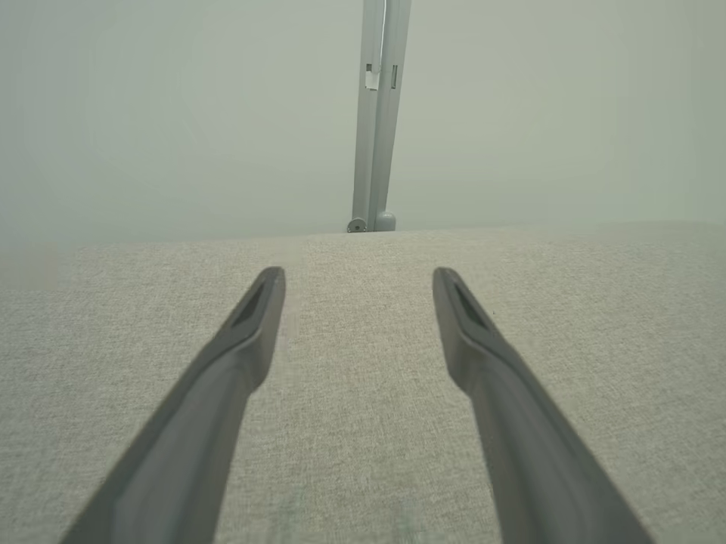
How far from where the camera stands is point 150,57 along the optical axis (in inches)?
19.28

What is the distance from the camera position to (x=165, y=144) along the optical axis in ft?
1.829

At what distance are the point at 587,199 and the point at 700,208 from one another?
0.344 m

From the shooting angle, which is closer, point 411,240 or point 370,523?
point 370,523

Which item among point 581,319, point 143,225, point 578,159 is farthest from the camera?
point 578,159

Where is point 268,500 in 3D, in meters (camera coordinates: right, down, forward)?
(-0.041, 0.100, 0.161)

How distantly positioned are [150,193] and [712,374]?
0.707 meters

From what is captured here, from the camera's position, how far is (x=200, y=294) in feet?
0.889

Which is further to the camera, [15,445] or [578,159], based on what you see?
[578,159]

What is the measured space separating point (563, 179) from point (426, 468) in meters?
0.756

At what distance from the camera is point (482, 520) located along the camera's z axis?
16.2 centimetres

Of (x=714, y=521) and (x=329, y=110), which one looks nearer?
(x=714, y=521)

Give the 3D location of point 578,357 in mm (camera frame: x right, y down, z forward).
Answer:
(139, 55, 244)

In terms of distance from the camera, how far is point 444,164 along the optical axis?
692 millimetres

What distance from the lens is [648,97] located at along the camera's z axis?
699 mm

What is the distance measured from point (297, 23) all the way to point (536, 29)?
0.387 meters

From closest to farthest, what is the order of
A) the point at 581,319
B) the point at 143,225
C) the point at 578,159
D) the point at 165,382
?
1. the point at 165,382
2. the point at 581,319
3. the point at 143,225
4. the point at 578,159

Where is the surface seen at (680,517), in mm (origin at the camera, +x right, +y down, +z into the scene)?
(145, 112, 169)

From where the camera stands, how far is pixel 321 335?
0.243 m

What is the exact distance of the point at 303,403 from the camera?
20.1cm

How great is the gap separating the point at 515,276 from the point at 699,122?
78.0 cm

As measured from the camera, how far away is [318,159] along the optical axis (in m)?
0.625

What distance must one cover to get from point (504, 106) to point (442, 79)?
5.07 inches
